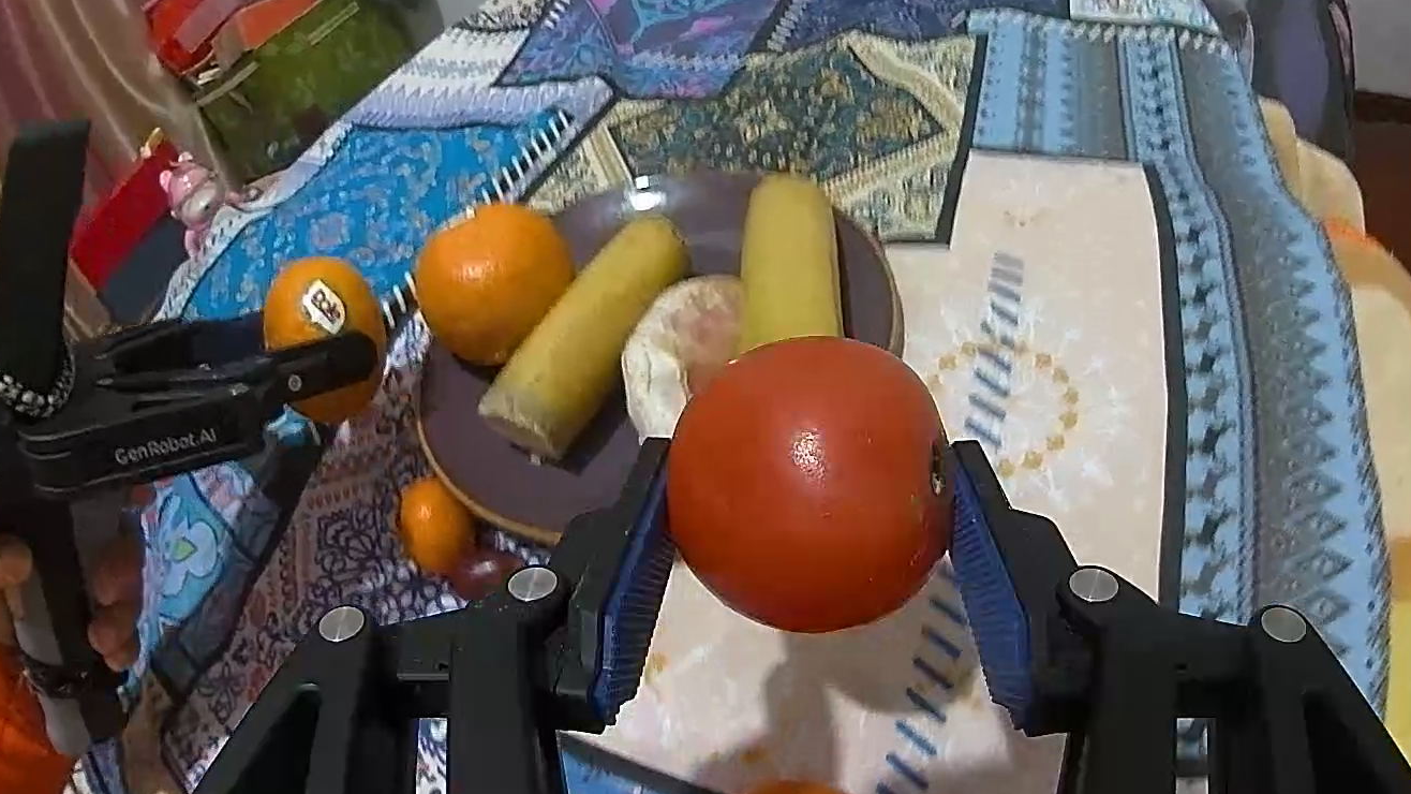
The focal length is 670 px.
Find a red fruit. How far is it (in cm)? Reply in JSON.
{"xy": [811, 504], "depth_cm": 8.8}
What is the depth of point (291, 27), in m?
1.044
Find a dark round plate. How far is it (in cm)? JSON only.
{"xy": [524, 495], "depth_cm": 20.1}
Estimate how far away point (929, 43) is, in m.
0.388
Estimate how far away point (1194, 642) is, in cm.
6.3
